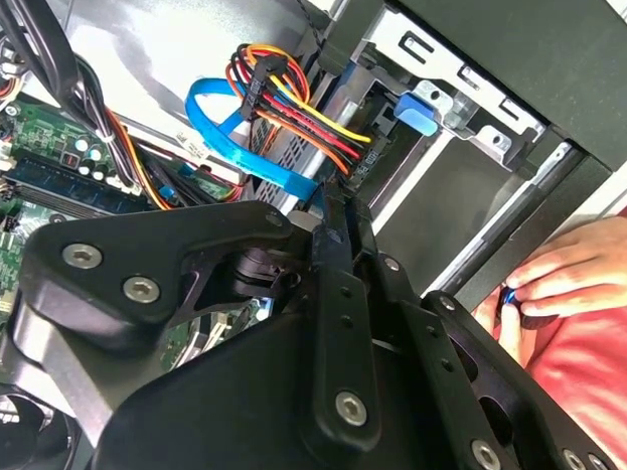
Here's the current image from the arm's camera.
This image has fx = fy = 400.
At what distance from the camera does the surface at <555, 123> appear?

Approx. 0.145m

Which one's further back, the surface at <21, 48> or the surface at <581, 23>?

The surface at <21, 48>

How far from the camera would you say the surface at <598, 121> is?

Approx. 0.148m

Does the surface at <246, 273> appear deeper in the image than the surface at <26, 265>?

Yes

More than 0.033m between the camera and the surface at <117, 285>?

Yes

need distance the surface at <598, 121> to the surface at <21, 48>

Approx. 0.233m

